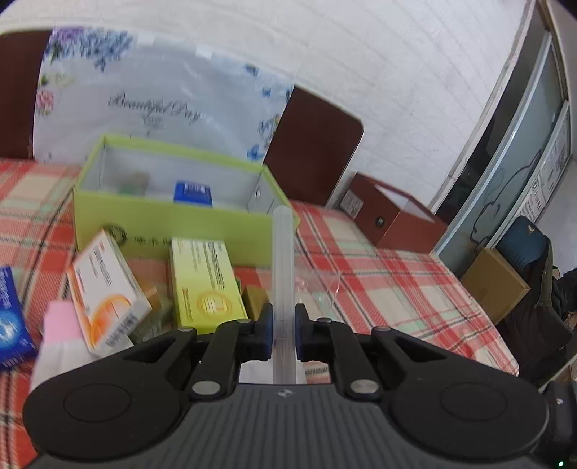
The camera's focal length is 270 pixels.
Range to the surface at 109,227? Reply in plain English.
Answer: Its depth is about 9.8 inches.
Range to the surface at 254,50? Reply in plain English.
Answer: 16.0 inches from the camera.
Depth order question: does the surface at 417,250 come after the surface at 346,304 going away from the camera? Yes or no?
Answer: Yes.
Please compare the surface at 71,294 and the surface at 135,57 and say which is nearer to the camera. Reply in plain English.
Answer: Should be the surface at 71,294.
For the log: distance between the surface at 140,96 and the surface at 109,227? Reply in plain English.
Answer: They're about 10.7 inches apart.
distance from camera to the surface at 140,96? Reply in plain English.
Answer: The surface at 140,96 sits about 14.4 inches away.
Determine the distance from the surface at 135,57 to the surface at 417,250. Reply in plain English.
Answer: It's about 32.2 inches.
